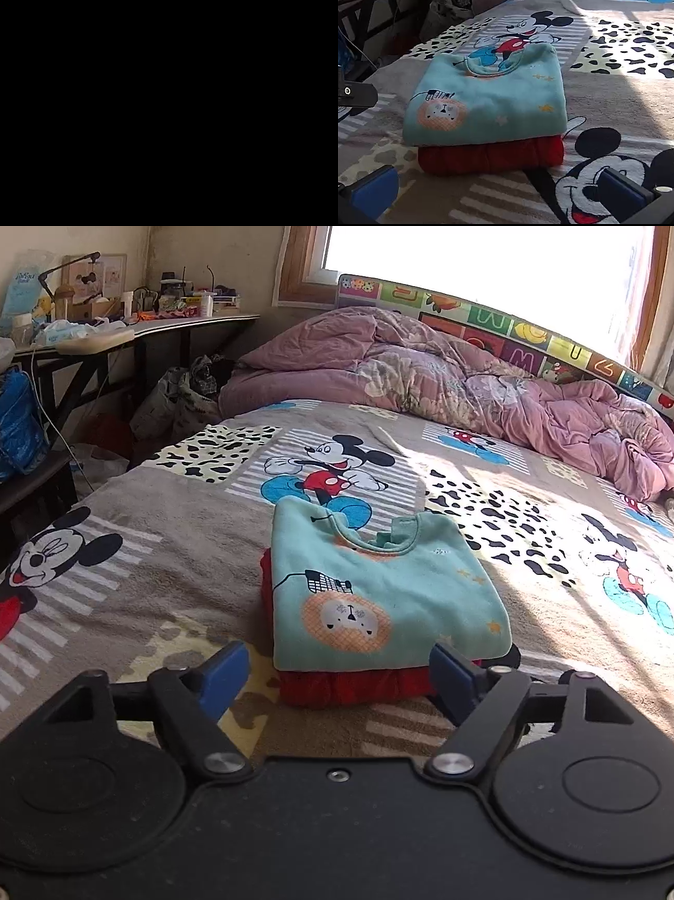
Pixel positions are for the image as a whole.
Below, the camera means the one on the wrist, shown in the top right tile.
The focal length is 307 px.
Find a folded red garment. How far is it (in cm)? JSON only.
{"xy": [490, 156], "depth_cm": 37.3}
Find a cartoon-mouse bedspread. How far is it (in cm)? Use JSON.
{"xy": [666, 114], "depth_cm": 40.1}
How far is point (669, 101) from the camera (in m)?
0.426
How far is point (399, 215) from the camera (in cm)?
35.1
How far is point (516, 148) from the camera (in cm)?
36.5
